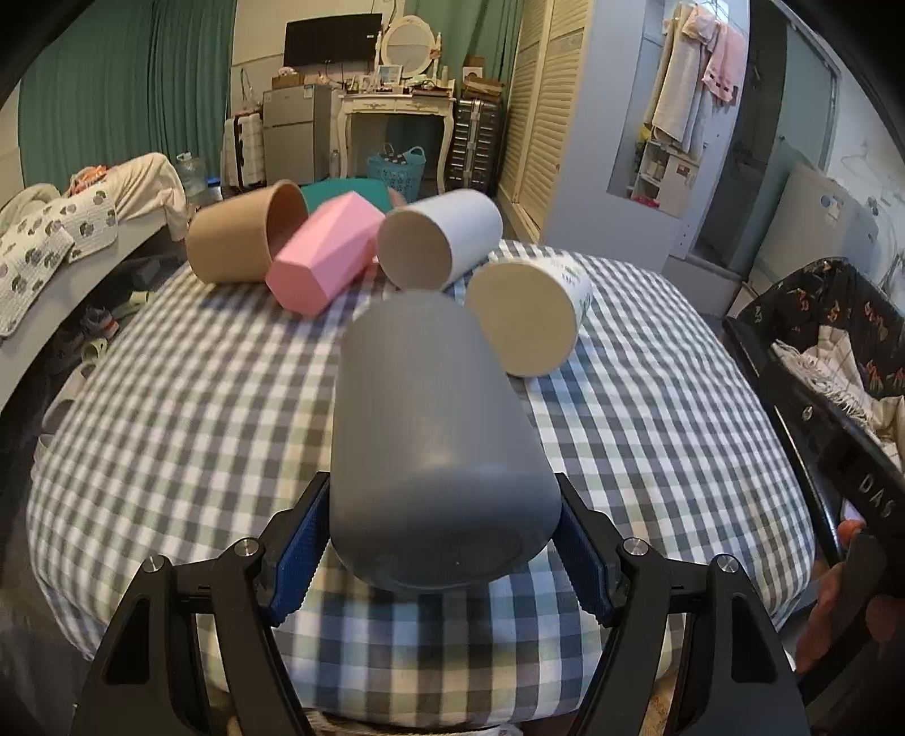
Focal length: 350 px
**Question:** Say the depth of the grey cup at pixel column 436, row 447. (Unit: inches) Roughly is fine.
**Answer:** 3in.

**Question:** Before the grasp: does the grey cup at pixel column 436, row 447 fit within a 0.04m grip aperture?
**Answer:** No.

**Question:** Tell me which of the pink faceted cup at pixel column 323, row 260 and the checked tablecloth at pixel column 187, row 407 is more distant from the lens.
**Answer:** The pink faceted cup.

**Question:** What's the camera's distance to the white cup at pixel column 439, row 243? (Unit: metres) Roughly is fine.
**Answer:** 0.22m.

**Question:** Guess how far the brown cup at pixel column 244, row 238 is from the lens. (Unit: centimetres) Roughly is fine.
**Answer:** 21cm.

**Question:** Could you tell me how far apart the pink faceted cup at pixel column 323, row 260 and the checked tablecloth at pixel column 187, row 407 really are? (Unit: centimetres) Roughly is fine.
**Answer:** 13cm.

